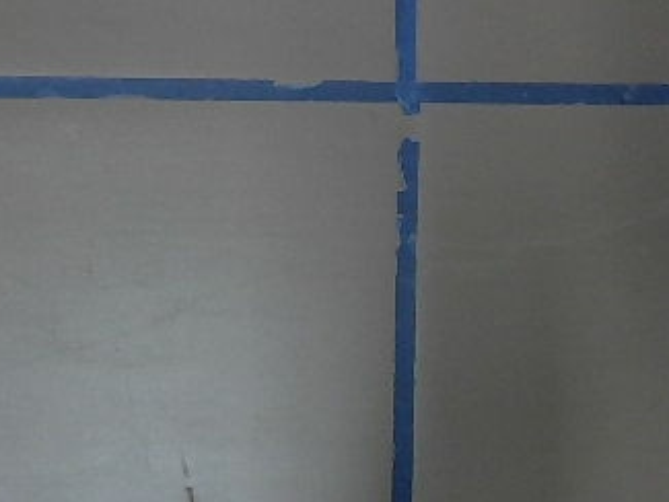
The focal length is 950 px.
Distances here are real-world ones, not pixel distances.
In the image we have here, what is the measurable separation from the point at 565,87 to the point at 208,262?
0.620ft

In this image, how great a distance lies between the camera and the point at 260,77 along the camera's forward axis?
1.522ft

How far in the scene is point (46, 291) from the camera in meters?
0.460

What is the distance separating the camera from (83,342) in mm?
459

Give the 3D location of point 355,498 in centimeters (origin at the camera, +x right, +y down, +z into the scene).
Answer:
(1.0, 12.1, 45.6)

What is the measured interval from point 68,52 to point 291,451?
0.715 ft

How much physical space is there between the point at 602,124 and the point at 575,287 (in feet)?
0.257

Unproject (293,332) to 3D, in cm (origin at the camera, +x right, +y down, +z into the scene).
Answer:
(-2.0, 3.9, 45.9)

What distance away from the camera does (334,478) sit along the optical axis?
0.456 meters

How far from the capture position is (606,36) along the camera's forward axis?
464 mm

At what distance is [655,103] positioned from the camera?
0.463 metres

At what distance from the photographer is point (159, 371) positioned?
0.458m

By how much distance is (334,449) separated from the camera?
0.457 m

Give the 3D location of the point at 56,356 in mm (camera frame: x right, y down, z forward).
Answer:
(-134, 51, 459)

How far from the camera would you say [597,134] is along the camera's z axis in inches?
18.22

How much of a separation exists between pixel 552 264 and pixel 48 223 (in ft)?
0.796

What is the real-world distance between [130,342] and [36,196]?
0.272ft

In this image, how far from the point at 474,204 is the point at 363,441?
0.126 meters
